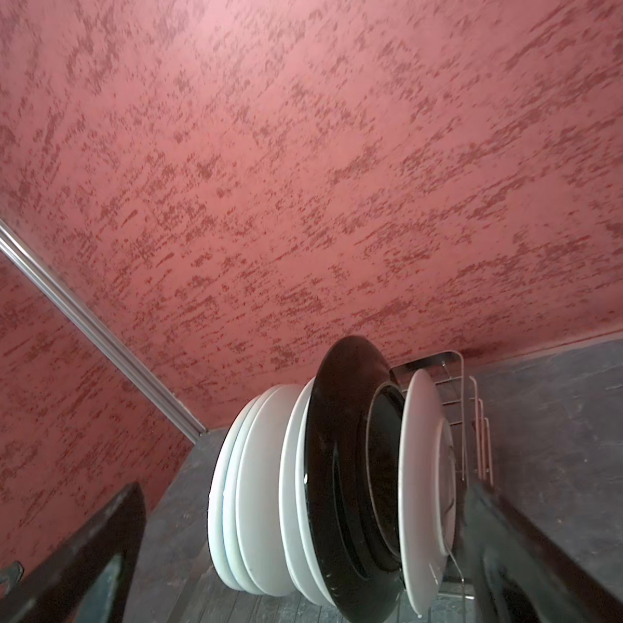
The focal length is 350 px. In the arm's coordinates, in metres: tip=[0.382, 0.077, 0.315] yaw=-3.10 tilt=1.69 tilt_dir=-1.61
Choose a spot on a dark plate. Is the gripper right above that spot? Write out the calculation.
Dark plate: at (356, 398)
Spot straight below the gripper: below the picture
Offset right in the picture ≈ -0.011 m
Offset up in the picture ≈ 0.177 m
Picture right, in the arm's axes = (cos(yaw), sin(yaw)) = (cos(-3.10), sin(-3.10)) = (-0.999, -0.042)
Picture up, in the arm's axes = (-sin(yaw), cos(yaw)) = (0.042, -0.999)
Move = offset right · picture right + offset up · picture up = -0.011 · (-0.999, -0.042) + 0.177 · (0.042, -0.999) = (0.018, -0.176) m
Target = tip + move = (0.382, 0.077) + (0.018, -0.176) = (0.400, -0.099) m
Length of the move = √(0.018² + (-0.176)²) = 0.177 m
Lined up (within 0.02 m)? 0.177 ≥ 0.02, so no
